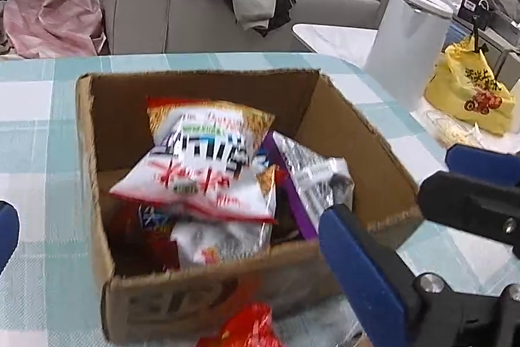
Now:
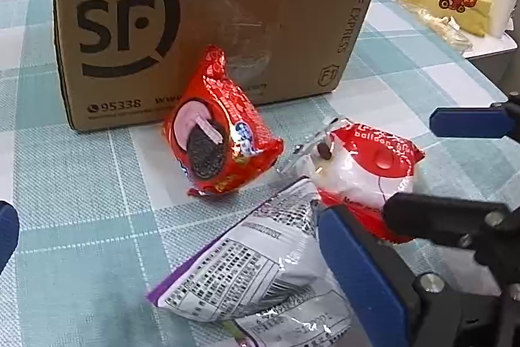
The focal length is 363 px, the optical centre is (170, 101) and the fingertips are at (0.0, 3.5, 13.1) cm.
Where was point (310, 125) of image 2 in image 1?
[334, 328]
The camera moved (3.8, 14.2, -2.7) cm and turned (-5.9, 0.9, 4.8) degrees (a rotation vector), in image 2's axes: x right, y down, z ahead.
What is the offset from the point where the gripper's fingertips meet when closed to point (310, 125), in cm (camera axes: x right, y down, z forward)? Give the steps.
Same point in image 1: (334, 328)
Lens distortion: too large to triangulate
Estimated depth ≈ 27.1 cm
Right of the camera ≈ 11.0 cm
Down from the camera ≈ 1.9 cm
From the fingertips = (right, down, depth) - fingertips = (11.0, 1.9, 27.1) - (0.0, 3.5, 13.1) = (11.0, -1.6, 14.0) cm
Between the fingers? no
